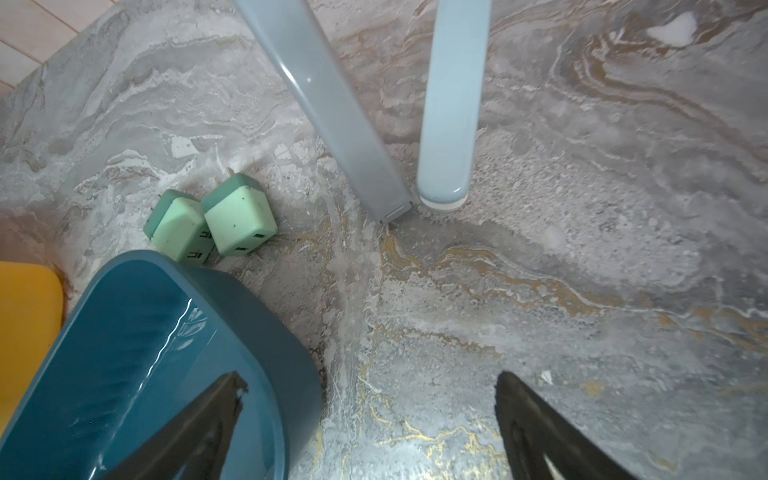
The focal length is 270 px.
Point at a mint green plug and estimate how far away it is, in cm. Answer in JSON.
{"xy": [236, 207], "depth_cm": 19.0}
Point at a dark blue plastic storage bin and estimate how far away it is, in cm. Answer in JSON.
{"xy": [166, 325], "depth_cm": 21.4}
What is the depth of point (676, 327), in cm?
13.3
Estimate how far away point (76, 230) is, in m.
0.282
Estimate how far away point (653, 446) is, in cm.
13.0
